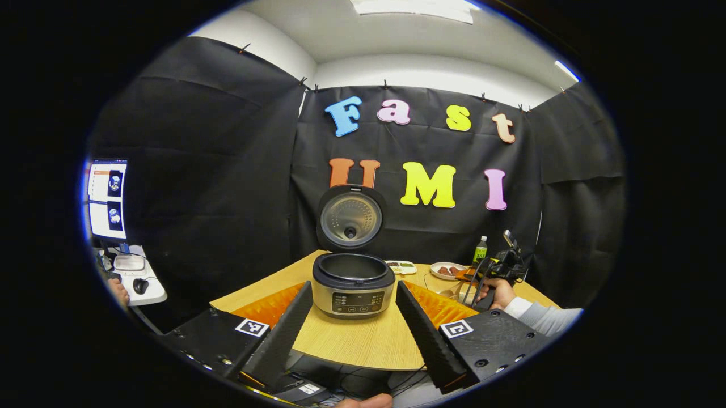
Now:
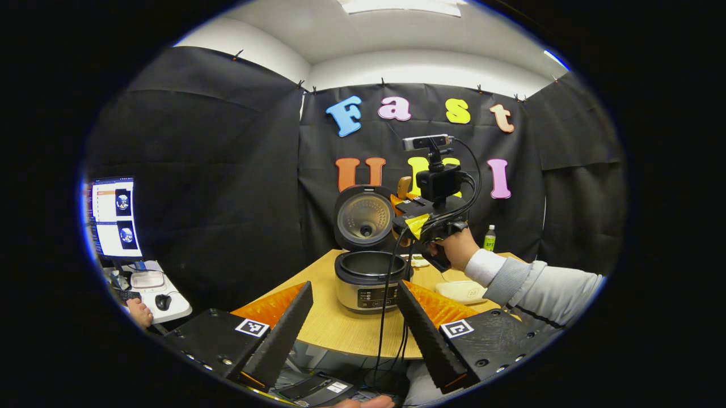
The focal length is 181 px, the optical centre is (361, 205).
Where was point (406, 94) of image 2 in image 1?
[407, 98]
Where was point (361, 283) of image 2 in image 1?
[337, 287]
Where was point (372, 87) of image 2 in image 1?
[374, 89]
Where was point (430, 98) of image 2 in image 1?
[431, 103]
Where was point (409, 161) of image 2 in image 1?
[404, 165]
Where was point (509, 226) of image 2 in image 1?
[502, 238]
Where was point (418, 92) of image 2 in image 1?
[420, 97]
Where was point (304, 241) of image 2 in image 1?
[291, 238]
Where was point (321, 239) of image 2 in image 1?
[308, 238]
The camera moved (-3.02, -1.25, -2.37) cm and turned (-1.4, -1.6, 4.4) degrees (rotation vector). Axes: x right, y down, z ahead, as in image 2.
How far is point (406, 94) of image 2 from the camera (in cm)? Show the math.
Same point in image 1: (407, 98)
Lens distortion: too large to triangulate
Depth by eye ≈ 107.2 cm
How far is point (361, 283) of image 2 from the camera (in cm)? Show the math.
Same point in image 1: (337, 287)
Lens distortion: too large to triangulate
Depth by eye ≈ 41.5 cm
